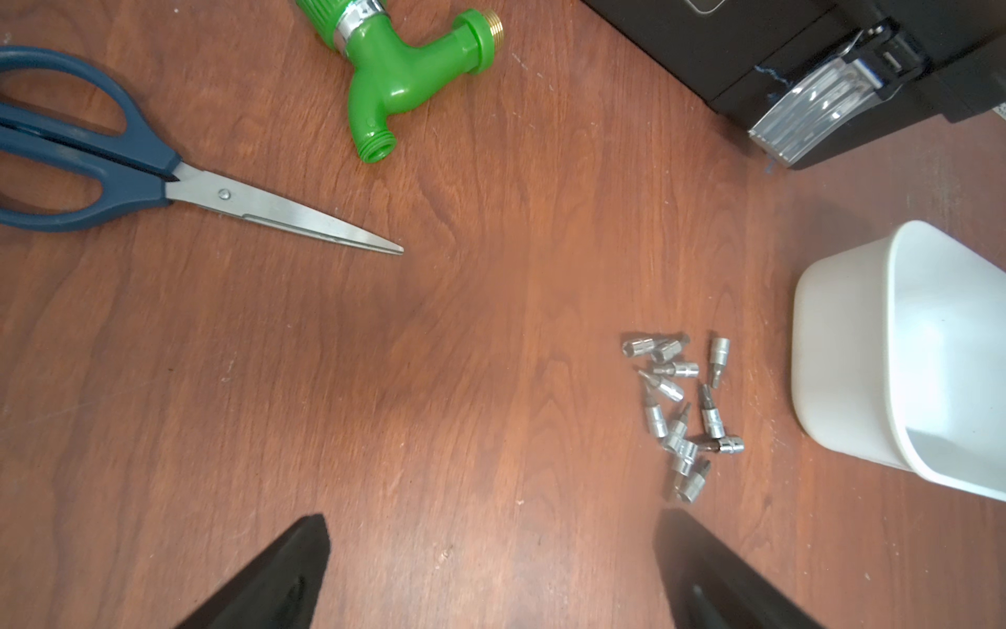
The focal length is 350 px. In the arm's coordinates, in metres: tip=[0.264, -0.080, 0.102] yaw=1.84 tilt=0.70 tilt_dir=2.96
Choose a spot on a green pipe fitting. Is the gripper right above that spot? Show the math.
Green pipe fitting: at (400, 75)
Where the gripper would land: (433, 456)
Offset right in the image ≈ -0.025 m
Offset up in the image ≈ 0.175 m
Image right, in the arm's axes = (cos(yaw), sin(yaw)) = (cos(1.84), sin(1.84)) = (-0.266, 0.964)
Image up, in the arm's axes = (-sin(yaw), cos(yaw)) = (-0.964, -0.266)
Move = offset right * image right + offset up * image up = -0.025 * (-0.266, 0.964) + 0.175 * (-0.964, -0.266) = (-0.162, -0.071) m
Goal = tip + move = (0.264, -0.080) + (-0.162, -0.071) = (0.102, -0.151) m
Length of the move = sqrt((-0.162)^2 + (-0.071)^2) = 0.177 m
Lined up (within 0.02 m)? 0.177 >= 0.02, so no
